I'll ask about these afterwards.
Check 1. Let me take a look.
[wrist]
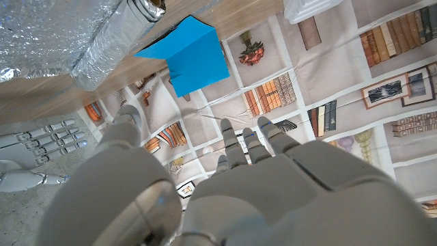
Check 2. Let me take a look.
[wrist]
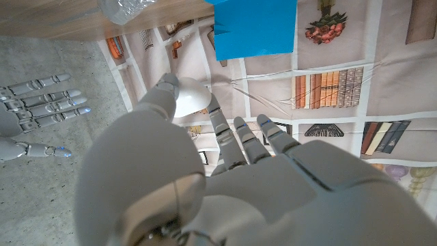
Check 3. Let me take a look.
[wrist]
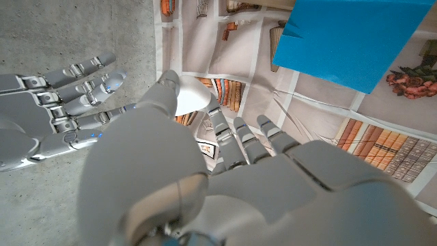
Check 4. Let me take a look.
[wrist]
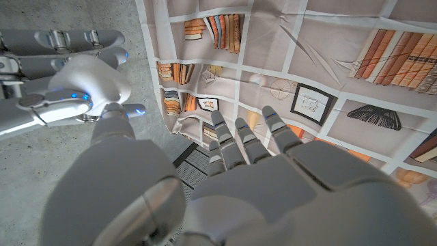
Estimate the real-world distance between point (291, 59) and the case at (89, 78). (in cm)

50.2 centimeters

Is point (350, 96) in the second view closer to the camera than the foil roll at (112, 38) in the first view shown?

No

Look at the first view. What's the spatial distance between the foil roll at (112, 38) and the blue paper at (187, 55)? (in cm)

28.6 centimeters

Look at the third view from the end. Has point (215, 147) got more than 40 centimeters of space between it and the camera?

Yes

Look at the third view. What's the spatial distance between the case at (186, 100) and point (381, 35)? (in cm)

37.7 centimeters

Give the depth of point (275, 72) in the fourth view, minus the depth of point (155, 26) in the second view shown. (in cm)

-10.5 centimeters

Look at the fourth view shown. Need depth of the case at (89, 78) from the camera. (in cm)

11.5 centimeters

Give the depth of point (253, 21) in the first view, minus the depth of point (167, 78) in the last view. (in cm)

-30.3 centimeters

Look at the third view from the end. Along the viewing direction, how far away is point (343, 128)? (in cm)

50.0 centimeters

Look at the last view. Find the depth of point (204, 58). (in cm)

62.5 centimeters

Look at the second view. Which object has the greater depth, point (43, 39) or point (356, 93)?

Point (43, 39)

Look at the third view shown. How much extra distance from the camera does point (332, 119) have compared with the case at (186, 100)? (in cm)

30.1 centimeters

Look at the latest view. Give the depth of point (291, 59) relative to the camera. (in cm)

46.3 centimeters

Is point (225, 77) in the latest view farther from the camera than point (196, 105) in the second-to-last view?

Yes

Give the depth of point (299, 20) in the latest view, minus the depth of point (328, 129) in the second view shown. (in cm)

-10.6 centimeters

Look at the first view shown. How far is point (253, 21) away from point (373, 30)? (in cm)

36.8 centimeters

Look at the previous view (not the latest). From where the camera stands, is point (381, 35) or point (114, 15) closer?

Point (381, 35)

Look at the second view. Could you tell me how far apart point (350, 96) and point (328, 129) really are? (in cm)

11.3 centimeters

